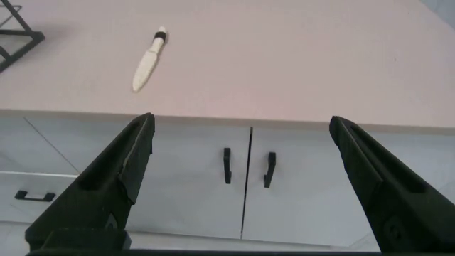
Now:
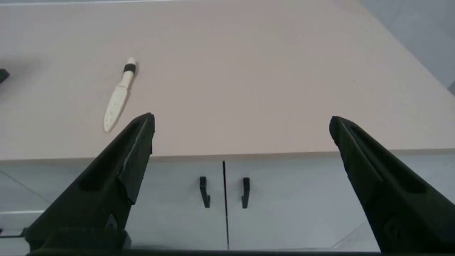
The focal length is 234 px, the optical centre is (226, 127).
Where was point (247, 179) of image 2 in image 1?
[273, 154]
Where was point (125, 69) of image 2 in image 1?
[156, 36]
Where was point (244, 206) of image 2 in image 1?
[266, 186]
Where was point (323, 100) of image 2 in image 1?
[361, 75]
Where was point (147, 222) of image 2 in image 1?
[164, 197]
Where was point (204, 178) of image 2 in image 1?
[228, 149]
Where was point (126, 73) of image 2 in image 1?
[157, 40]
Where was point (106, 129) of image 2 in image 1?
[135, 89]
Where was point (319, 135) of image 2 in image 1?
[357, 107]
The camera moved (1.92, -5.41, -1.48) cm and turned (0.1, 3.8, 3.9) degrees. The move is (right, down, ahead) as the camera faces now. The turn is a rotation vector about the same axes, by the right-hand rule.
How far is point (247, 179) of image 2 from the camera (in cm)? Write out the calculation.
Same point in image 1: (273, 154)
Lens distortion: small
Corrected for the turn = (273, 154) rotated by (-0.1, -3.8, -3.9) degrees = (259, 151)
Shift in y = 151 - 179 = -28 px
Pixels from centre = 151 - 127 = 24 px
Depth = (focal length * move down - pixels from centre * move ahead) / shift = (234 * (-5.41) - 24 * (-1.48)) / (-28) = (-1265.94 - (-35.52)) / (-28) = -1230.42 / (-28) = 43.9 cm
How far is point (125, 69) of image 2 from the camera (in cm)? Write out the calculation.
Same point in image 1: (156, 36)
Lens distortion: small
Corrected for the turn = (156, 36) rotated by (-0.1, -3.8, -3.9) degrees = (133, 40)
Shift in y = 40 - 69 = -29 px
Pixels from centre = 40 - 127 = -87 px
Depth = (focal length * move down - pixels from centre * move ahead) / shift = (234 * (-5.41) - (-87) * (-1.48)) / (-29) = (-1265.94 - 128.76) / (-29) = -1394.7 / (-29) = 48.1 cm
